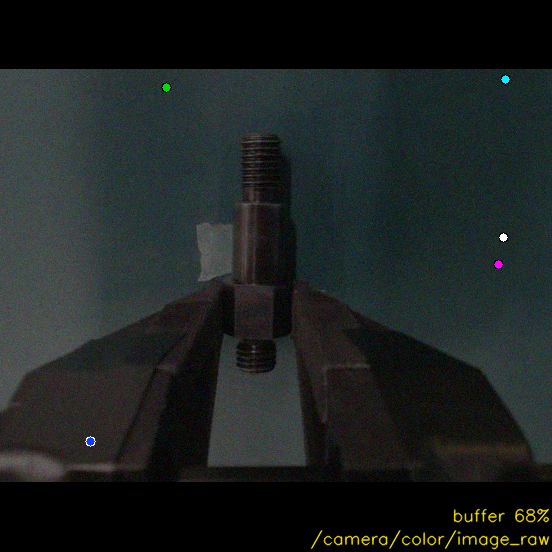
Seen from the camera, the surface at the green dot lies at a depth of 123 millimeters.
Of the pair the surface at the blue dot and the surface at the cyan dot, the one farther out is the surface at the cyan dot.
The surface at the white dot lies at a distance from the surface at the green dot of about 87 millimeters.
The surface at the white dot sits 139 millimeters from the camera.
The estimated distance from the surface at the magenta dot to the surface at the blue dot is 115 millimeters.
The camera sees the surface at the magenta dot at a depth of 141 millimeters.
